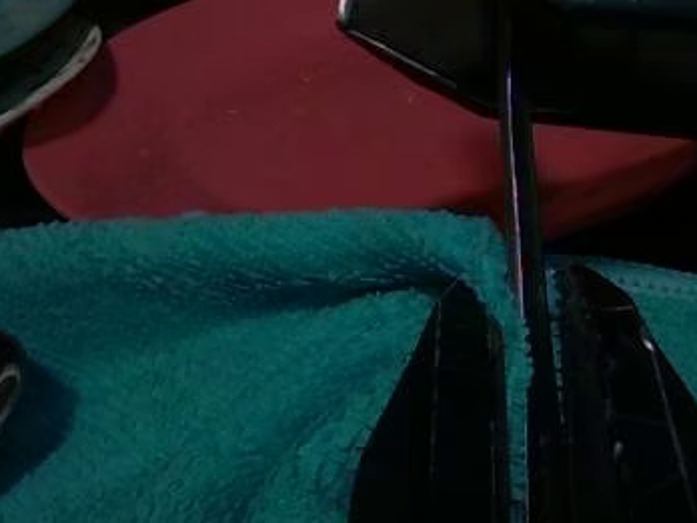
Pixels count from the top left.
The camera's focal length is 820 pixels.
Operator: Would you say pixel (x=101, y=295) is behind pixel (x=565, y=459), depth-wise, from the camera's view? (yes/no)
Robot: yes
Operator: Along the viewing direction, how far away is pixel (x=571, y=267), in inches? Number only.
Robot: 4.1
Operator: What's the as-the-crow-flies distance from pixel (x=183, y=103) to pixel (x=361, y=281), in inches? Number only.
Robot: 6.3
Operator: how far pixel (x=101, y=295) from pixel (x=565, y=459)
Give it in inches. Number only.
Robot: 3.1
